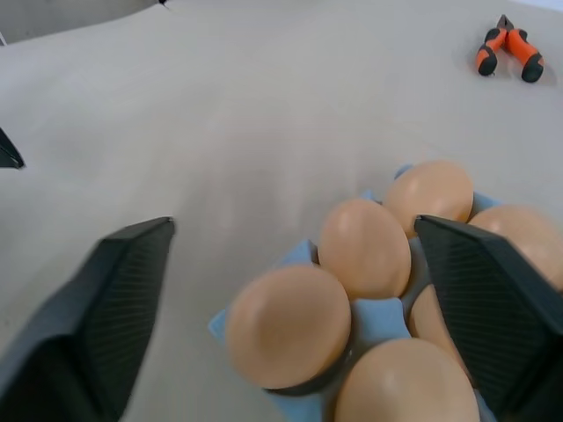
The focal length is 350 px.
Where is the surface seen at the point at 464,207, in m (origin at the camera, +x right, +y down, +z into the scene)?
(0.082, -0.001, 0.152)

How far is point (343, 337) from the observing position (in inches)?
4.28

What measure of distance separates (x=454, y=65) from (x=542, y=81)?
7.2 centimetres

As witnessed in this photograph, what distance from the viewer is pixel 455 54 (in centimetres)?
33.3

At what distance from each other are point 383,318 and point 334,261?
0.027 metres

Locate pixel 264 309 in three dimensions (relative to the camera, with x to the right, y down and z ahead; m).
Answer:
(-0.004, 0.031, 0.110)

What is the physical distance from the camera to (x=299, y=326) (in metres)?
0.107

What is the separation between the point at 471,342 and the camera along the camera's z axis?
0.074 meters

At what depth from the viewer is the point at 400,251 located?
0.428 feet

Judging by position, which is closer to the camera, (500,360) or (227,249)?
(500,360)

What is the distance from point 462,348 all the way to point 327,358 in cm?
4.0

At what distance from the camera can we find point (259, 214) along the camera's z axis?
8.05 inches

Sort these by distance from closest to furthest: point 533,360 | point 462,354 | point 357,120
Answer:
point 533,360
point 462,354
point 357,120

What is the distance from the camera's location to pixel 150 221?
97mm

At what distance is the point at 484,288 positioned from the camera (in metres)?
0.070

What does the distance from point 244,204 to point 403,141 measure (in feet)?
0.406

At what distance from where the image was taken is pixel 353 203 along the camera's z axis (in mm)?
139

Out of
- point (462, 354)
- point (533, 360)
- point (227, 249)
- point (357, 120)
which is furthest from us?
point (357, 120)

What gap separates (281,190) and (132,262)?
15.1 cm

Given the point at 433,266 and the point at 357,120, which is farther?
the point at 357,120

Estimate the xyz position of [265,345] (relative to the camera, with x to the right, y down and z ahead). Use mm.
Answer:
(-4, 41, 105)
